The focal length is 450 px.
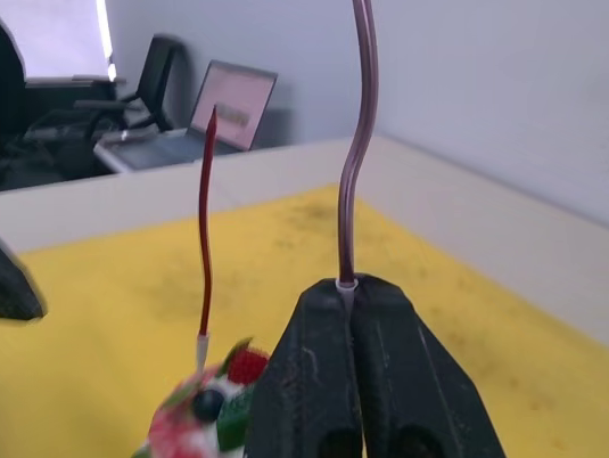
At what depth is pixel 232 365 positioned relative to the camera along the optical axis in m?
0.19

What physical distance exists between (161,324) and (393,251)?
0.24 metres

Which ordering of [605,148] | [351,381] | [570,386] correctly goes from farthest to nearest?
[605,148] → [570,386] → [351,381]

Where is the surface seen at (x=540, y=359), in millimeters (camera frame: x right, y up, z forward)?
(175, -97, 322)

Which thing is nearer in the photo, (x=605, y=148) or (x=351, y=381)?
(x=351, y=381)

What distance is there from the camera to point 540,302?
41.0cm

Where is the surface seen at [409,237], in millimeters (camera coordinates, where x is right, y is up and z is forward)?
(113, -9, 479)

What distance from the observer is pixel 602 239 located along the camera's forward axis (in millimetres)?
535

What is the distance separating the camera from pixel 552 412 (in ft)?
0.91

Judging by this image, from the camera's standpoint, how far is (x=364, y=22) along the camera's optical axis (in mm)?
82

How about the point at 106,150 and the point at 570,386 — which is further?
the point at 106,150

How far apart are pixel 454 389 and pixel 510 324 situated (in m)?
0.33

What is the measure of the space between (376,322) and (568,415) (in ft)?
0.91

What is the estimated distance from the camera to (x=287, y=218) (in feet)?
1.66

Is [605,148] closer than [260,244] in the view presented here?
No

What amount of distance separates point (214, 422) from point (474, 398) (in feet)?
0.43

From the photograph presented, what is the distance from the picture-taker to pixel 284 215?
51.1cm

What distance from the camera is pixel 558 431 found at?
266 millimetres

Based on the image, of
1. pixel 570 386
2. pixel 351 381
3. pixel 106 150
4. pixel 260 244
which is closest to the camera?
pixel 351 381

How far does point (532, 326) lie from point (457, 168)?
43.2cm

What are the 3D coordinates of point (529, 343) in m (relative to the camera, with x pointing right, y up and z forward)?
(0.175, -0.089, 0.337)

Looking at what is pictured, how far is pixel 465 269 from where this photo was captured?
0.43 metres
